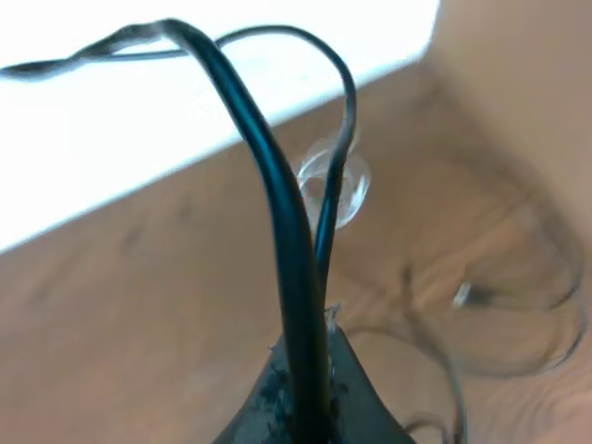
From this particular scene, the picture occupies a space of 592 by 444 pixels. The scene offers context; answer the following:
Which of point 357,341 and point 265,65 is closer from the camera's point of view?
point 357,341

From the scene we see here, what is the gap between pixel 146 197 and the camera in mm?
603

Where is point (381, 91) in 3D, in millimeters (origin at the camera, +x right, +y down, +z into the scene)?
(140, -212, 649)

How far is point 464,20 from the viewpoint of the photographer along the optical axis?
0.54 m

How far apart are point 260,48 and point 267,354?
1.262 ft

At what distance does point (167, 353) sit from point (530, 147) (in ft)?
1.81

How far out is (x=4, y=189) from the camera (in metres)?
0.51

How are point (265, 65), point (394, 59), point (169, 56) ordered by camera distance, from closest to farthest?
point (169, 56) → point (265, 65) → point (394, 59)

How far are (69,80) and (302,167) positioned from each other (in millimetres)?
314

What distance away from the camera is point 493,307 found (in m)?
0.49

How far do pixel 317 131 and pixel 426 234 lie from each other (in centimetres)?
23.1

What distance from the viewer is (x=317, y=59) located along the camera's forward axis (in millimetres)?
567

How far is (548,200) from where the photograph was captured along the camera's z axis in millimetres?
545

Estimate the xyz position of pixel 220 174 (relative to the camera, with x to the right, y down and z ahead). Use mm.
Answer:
(-115, -72, 609)

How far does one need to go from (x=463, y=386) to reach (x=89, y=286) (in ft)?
1.63

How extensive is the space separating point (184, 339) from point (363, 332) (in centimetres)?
22.7

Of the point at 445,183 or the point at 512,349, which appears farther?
the point at 445,183

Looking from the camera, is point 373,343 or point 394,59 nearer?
point 373,343

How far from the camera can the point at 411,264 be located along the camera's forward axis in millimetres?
526

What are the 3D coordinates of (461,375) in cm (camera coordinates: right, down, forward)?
(19.5, 18.1, 46.6)

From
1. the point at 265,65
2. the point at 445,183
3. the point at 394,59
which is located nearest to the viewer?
the point at 265,65

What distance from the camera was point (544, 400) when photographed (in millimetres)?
447

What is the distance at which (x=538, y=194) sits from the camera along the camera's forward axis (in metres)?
0.55
